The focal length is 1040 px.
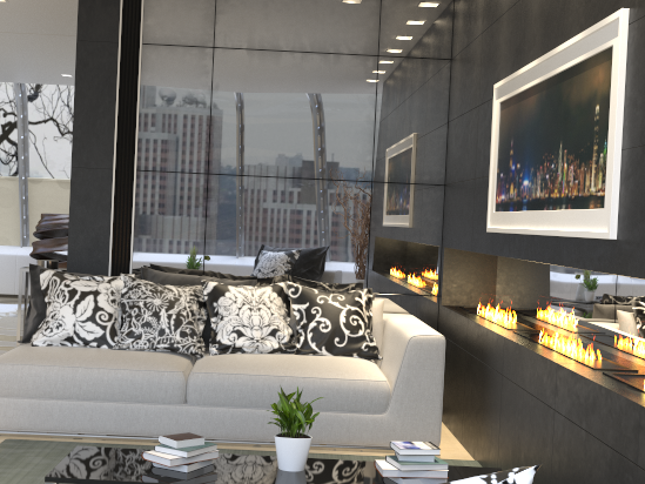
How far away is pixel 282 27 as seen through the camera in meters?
7.23

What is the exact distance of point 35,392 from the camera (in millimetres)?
5819

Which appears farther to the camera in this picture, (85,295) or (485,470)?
(85,295)

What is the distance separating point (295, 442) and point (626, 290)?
1604 millimetres

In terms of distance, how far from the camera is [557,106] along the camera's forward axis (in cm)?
449

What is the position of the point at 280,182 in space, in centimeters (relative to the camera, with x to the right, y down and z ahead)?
(-30, -41, 725)

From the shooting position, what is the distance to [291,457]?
457 centimetres

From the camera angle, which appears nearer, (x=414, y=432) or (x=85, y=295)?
(x=414, y=432)

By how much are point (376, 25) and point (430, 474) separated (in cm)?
375

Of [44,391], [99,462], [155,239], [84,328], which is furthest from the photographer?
[155,239]

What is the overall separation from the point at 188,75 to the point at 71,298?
5.96 ft

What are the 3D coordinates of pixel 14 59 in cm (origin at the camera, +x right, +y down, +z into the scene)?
(-335, -199, 1123)

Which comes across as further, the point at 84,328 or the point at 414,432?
the point at 84,328

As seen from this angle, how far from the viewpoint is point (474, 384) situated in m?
5.99

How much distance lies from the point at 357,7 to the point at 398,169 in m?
1.16

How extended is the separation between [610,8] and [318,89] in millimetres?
3564

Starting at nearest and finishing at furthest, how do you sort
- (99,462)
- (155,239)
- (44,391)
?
(99,462) → (44,391) → (155,239)

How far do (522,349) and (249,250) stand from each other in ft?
9.11

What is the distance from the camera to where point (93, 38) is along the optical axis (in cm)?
717

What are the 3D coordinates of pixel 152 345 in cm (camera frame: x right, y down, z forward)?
(-104, 63, 631)

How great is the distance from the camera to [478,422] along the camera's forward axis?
5.82 meters

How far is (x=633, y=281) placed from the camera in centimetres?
455

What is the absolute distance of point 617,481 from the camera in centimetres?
355
